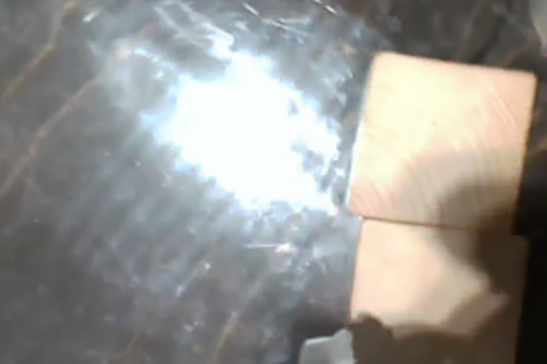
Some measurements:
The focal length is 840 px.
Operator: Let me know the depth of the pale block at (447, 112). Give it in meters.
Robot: 0.245 metres
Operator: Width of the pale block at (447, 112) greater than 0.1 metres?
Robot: no
